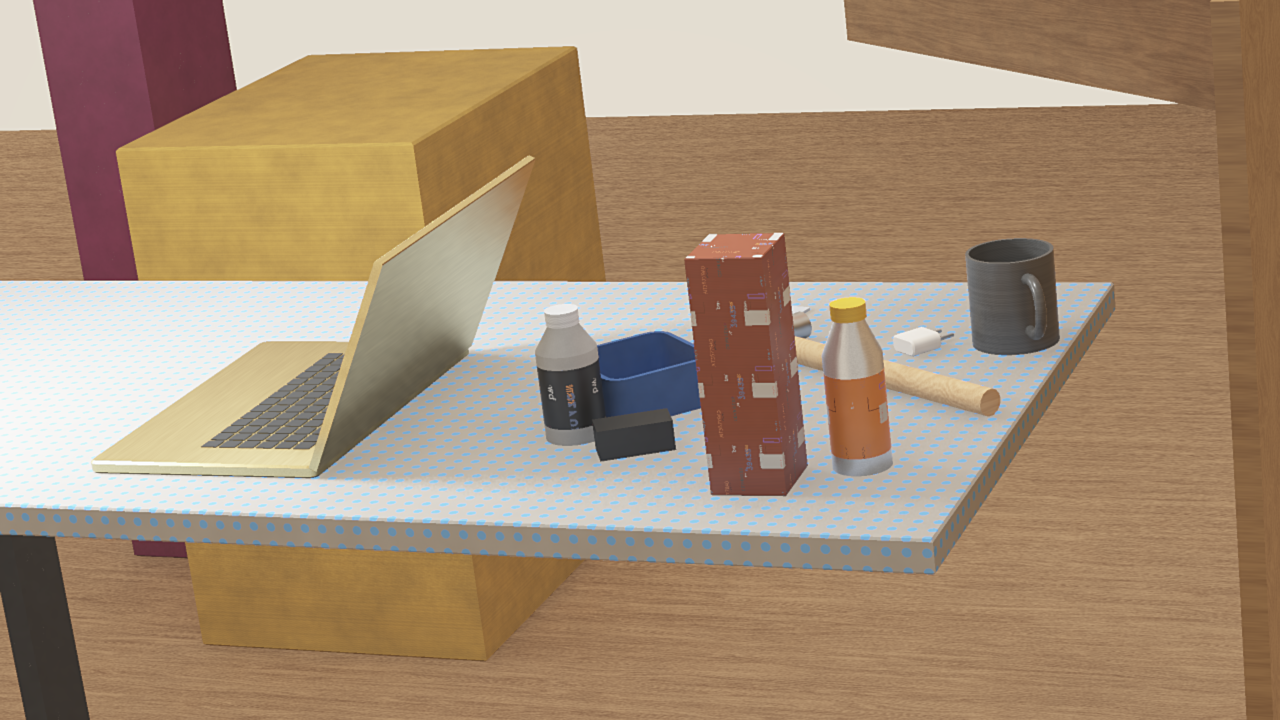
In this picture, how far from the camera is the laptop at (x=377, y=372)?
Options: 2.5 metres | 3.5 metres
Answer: 2.5 metres
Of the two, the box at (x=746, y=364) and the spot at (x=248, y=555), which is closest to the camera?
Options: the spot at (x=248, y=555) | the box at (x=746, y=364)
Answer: the box at (x=746, y=364)
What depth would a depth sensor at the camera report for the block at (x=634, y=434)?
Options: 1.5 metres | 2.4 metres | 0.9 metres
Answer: 2.4 metres
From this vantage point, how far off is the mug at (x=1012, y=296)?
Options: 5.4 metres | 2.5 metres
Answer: 2.5 metres
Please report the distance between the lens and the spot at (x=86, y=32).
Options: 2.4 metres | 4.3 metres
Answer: 4.3 metres
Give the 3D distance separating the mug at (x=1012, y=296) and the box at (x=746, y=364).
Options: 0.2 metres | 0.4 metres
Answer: 0.4 metres
